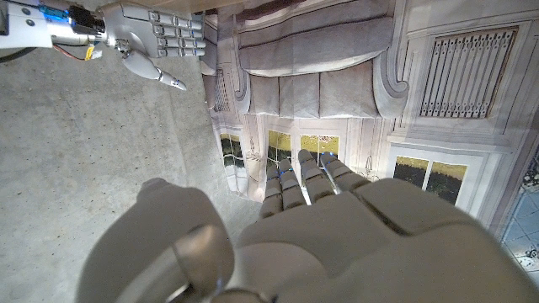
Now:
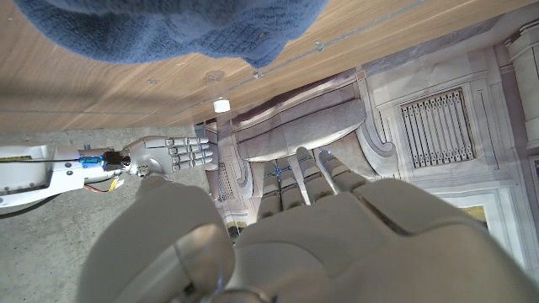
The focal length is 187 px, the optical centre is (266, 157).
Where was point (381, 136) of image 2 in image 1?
[399, 73]
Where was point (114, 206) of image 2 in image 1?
[103, 91]
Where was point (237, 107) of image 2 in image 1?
[244, 0]
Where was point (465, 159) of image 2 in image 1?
[475, 117]
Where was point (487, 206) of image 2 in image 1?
[470, 167]
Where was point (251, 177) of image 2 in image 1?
[249, 91]
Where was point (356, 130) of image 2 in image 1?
[374, 58]
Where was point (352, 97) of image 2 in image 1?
[384, 13]
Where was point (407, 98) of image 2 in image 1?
[447, 29]
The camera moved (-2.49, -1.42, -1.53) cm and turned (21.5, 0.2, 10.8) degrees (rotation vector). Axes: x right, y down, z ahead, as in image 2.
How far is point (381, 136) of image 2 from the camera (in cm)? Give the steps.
In image 1: (399, 73)
Lens distortion: small, but non-square pixels can throw off triangulation
Depth ≈ 60.6 cm
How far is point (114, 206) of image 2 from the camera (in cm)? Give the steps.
In image 1: (103, 91)
Lens distortion: small, but non-square pixels can throw off triangulation
Depth ≈ 67.3 cm
